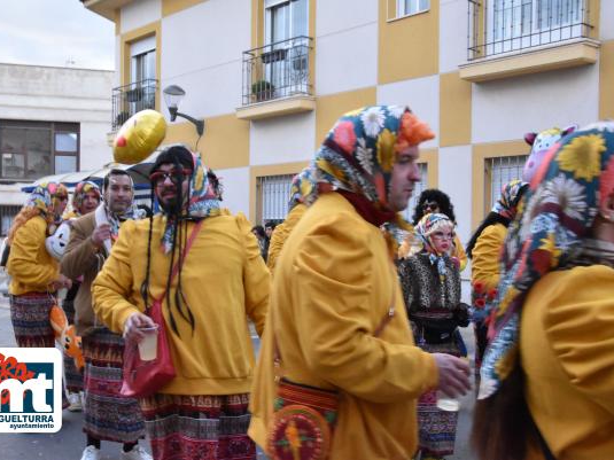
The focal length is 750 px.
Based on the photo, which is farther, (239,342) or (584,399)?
(239,342)

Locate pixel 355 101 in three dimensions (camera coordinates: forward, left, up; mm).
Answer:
(12988, -831, 2216)

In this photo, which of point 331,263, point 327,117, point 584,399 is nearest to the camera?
point 584,399

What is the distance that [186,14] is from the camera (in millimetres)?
16592

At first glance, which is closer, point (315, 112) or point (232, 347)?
point (232, 347)

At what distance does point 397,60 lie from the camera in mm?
12247

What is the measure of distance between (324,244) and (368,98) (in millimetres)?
10870

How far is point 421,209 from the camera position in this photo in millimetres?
7206

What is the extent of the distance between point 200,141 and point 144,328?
13.4 meters

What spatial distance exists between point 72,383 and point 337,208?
184 inches

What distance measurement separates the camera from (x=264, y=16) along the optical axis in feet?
49.2

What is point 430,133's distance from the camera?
8.01ft

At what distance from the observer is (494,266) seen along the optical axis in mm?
5604

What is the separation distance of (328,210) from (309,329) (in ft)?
1.26

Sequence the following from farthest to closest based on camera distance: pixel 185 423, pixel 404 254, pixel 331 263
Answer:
pixel 404 254, pixel 185 423, pixel 331 263

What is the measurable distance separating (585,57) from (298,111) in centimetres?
566

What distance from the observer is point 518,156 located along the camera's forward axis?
10735 millimetres

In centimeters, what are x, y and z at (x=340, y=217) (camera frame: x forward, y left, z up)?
(223, -10, 4)

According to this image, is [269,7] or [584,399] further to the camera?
[269,7]

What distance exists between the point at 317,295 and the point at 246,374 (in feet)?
4.85

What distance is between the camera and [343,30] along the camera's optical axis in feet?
43.2

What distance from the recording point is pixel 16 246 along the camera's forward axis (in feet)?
20.3

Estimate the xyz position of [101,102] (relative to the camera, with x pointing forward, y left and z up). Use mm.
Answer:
(33073, 9056, 5616)
